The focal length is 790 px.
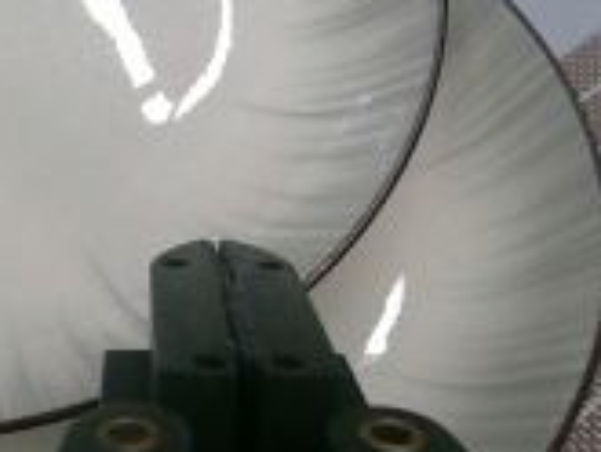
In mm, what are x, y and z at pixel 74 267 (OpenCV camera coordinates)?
(-41, 7, 139)

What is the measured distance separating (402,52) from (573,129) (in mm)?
32

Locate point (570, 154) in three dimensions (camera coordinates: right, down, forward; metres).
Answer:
(0.044, -0.011, 0.144)

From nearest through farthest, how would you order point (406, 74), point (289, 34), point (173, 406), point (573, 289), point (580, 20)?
1. point (173, 406)
2. point (573, 289)
3. point (406, 74)
4. point (289, 34)
5. point (580, 20)

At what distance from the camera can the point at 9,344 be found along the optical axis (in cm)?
12.4

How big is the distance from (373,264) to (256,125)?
0.036 m

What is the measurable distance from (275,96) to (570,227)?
0.198 feet

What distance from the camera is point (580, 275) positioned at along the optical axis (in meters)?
0.129

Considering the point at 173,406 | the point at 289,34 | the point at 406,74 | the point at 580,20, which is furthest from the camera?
the point at 580,20

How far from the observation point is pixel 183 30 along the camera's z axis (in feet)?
0.566

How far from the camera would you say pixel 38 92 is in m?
0.161

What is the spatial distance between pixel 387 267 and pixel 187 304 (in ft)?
0.214

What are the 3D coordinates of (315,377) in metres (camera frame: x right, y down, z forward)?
(0.001, 0.015, 0.077)

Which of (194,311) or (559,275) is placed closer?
(194,311)

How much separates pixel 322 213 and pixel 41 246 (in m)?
0.051

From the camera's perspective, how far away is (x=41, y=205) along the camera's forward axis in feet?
0.481

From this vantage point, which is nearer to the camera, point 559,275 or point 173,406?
point 173,406

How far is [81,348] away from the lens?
12.7 centimetres

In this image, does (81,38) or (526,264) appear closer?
(526,264)

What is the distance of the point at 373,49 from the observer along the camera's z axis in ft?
0.510

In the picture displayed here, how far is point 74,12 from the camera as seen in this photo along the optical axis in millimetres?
172

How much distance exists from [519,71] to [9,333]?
0.327ft

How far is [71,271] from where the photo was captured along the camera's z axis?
0.453 ft
